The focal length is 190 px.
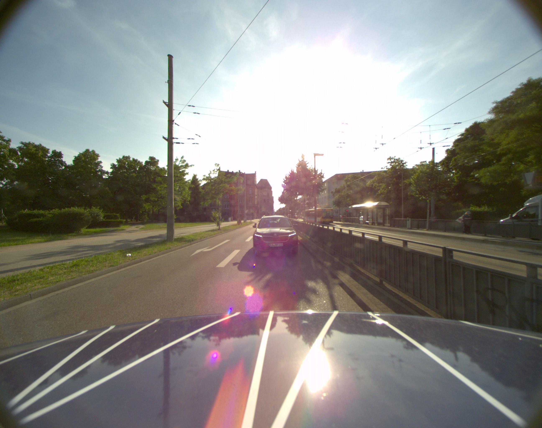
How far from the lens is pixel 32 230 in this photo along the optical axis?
17139 millimetres

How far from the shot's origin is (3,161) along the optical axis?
23.1 m

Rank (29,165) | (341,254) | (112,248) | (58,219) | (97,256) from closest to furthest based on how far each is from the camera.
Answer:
(341,254), (97,256), (112,248), (58,219), (29,165)

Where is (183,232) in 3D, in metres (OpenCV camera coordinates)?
(-8.43, 1.55, 18.09)

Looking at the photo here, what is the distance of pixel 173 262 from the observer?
7201 mm

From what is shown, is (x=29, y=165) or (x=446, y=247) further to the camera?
(x=29, y=165)

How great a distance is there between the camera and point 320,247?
8.66 metres

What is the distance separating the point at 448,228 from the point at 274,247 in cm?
1594

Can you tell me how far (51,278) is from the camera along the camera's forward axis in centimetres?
509

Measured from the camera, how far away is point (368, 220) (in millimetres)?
31801

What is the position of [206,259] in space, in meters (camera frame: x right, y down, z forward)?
(-2.62, 1.71, 7.56)

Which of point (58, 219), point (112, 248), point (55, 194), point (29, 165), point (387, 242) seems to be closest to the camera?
point (112, 248)

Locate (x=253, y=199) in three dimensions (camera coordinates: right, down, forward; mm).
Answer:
(-6761, -5984, 70169)

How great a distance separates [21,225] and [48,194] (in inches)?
448

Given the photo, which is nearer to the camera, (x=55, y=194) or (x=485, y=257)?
(x=485, y=257)

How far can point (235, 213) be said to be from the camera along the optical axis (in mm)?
64950

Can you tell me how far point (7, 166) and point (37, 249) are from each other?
28158 millimetres

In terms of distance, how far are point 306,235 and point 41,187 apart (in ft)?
114

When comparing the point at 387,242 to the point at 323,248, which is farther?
the point at 387,242

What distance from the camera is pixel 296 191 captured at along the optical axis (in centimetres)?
1572

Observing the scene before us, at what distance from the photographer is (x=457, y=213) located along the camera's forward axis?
2475 cm

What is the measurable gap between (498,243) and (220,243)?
14.7 metres

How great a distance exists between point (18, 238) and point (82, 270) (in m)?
12.9
